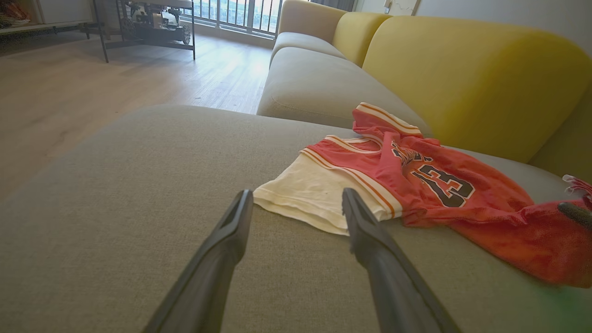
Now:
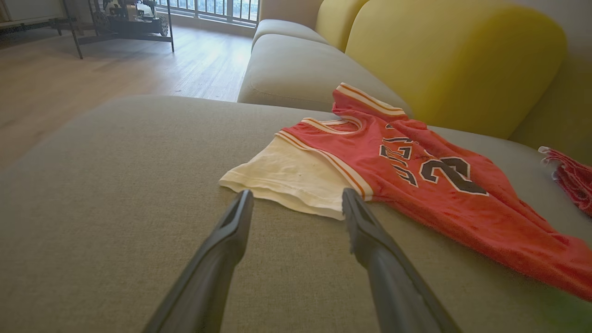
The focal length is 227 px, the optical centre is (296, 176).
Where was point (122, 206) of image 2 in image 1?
[156, 218]
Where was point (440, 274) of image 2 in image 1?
[468, 306]
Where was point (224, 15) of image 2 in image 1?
[244, 25]
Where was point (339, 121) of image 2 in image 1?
[361, 139]
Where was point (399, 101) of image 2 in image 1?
[417, 118]
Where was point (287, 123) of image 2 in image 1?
[310, 139]
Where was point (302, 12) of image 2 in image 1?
[321, 26]
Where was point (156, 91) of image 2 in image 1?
[176, 97]
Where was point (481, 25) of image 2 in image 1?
[505, 49]
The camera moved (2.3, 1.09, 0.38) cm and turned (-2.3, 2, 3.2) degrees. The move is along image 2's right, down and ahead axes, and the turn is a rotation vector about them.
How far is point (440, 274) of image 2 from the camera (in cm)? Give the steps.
In image 1: (468, 306)
Lens distortion: too large to triangulate
Depth by eye: about 21.1 cm
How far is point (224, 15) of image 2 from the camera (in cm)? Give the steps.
In image 1: (244, 25)
Lens distortion: small
Corrected for the turn = (244, 25) rotated by (2.3, -2, -3.2) degrees = (225, 13)
Parallax in y = 13 - 15 = -2 px, too small to triangulate
Depth by eye: about 333.4 cm
